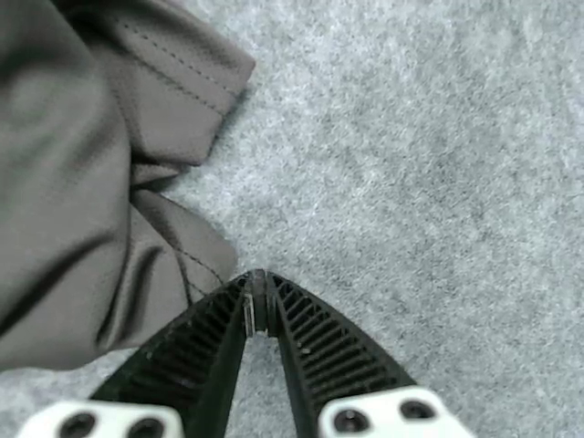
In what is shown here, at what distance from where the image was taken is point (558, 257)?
0.19 meters

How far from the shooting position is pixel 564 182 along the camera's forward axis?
0.601 ft

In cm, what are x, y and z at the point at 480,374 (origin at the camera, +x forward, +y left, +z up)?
(19.2, -9.2, -7.4)

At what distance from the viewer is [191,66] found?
0.13m

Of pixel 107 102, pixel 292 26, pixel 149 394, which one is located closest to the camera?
pixel 149 394

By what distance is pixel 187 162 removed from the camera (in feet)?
0.44

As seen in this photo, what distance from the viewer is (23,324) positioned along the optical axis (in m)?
0.12

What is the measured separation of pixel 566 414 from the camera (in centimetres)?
20.4

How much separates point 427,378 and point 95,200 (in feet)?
0.51

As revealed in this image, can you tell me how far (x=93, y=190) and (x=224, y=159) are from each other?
4.9 cm

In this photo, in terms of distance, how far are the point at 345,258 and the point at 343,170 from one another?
0.118 ft

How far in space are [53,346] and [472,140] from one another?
0.17m

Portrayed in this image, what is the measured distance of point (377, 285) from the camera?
0.570 ft

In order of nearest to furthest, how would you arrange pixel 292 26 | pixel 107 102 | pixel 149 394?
pixel 149 394, pixel 107 102, pixel 292 26

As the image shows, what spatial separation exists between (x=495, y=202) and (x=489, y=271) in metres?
0.03

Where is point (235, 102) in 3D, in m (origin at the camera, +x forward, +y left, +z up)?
(0.150, 0.016, 0.040)

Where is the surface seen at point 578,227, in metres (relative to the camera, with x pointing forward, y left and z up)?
(0.188, -0.134, -0.006)

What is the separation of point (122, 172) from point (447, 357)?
0.515 feet

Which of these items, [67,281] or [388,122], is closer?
[67,281]

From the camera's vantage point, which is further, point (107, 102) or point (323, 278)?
point (323, 278)

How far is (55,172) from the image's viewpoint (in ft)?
0.37

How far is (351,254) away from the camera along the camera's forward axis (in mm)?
169

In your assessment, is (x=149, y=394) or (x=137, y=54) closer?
(x=149, y=394)
